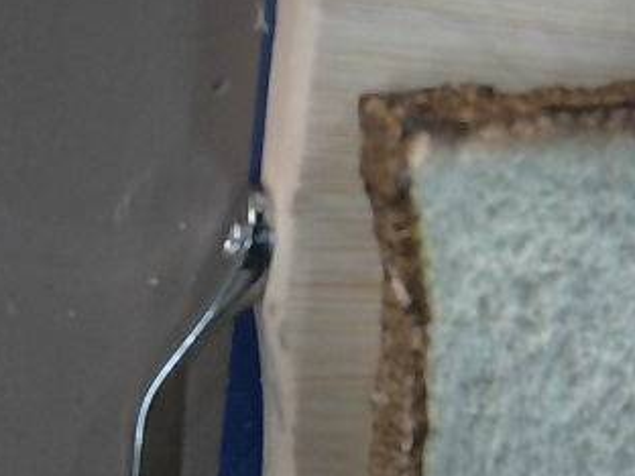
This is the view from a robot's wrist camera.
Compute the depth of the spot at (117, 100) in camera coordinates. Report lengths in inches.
5.4 in
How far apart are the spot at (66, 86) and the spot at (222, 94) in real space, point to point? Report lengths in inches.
0.9 in
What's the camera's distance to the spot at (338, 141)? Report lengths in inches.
5.4 in
